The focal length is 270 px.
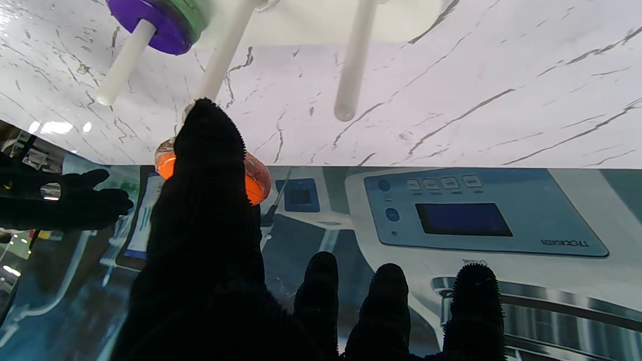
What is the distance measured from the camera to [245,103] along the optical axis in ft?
0.99

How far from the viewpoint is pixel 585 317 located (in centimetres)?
34.9

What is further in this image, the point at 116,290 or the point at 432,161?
the point at 116,290

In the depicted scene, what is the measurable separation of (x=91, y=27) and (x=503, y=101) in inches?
14.33

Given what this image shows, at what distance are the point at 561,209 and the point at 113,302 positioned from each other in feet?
3.20

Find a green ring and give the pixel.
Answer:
[197, 15]

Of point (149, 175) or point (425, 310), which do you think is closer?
point (425, 310)

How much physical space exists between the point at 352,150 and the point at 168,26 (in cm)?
22.3

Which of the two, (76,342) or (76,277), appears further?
(76,277)

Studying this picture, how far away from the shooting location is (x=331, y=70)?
22.6 cm

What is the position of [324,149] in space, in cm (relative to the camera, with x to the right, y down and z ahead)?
(1.7, -5.1, 34.8)

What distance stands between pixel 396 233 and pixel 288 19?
0.41m

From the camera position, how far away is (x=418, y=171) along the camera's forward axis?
1.798 feet

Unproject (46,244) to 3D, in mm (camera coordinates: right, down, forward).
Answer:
(-947, 200, 966)

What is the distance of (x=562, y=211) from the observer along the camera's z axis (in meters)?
0.42

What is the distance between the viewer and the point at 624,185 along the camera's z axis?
0.40 m

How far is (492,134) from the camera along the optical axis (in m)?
0.25

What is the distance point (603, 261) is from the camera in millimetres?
369
